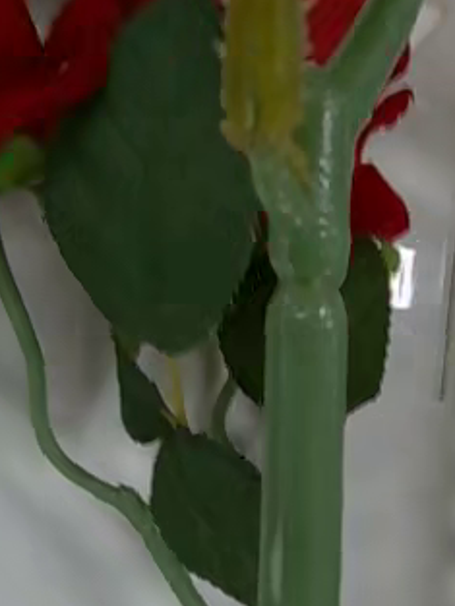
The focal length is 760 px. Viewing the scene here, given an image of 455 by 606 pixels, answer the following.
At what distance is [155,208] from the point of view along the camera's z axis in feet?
0.507

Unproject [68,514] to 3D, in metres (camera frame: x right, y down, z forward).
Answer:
(-0.044, 0.059, 0.207)

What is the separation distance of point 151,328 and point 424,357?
128mm

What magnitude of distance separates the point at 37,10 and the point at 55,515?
0.140m

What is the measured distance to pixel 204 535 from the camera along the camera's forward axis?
0.165 m

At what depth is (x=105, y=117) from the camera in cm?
16.0

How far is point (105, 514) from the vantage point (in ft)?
0.689

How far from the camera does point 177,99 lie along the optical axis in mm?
157

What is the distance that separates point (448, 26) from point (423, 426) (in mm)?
121

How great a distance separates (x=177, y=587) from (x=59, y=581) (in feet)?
0.108

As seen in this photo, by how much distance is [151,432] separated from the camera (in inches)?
7.54

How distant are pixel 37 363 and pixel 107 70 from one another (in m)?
0.082

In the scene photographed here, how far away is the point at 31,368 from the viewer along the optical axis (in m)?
0.208

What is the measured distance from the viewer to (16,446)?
207 millimetres

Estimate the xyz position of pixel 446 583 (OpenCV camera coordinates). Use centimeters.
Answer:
(7.2, 9.2, 23.7)

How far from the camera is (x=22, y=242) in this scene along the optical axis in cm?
21.9

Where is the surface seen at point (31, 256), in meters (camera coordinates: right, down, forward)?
(-0.054, -0.012, 0.219)

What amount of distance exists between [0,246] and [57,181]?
0.185ft
